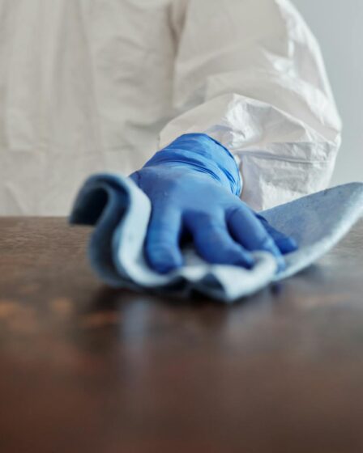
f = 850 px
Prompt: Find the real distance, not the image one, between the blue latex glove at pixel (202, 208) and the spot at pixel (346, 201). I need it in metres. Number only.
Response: 0.145

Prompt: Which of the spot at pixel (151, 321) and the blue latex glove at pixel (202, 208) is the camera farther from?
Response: blue latex glove at pixel (202, 208)

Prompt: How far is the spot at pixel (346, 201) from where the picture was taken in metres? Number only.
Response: 0.790

